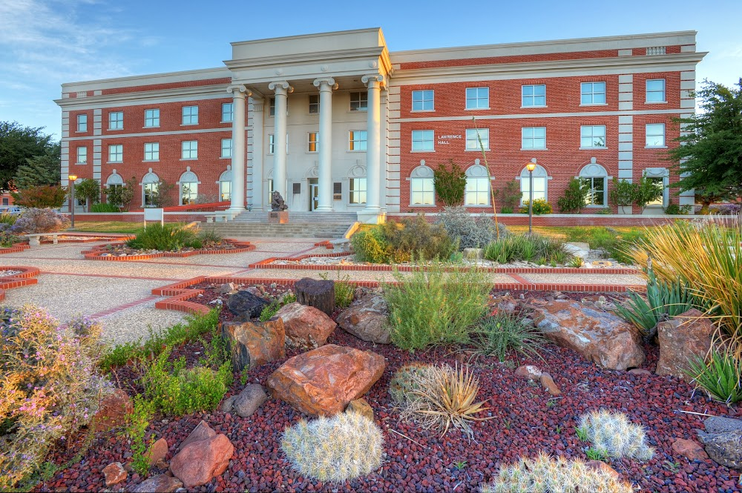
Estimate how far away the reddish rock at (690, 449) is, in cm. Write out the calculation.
Opposite edges: (674, 441), (708, 458)
True span ≈ 25.9 cm
Span in pixels = √((708 − 674)² + (458 − 441)²) = 38 px
Focal length ≈ 420 px
Depth = focal length × true span ÷ span in pixels = 420 × 25.9 ÷ 38 = 286.3 cm
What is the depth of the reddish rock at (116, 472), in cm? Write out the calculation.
Opposite edges: (104, 478), (127, 471)
True span ≈ 14.2 cm
Span in pixels = √((127 − 104)² + (478 − 471)²) = 24 px
Depth = focal length × true span ÷ span in pixels = 420 × 14.2 ÷ 24 = 248.5 cm
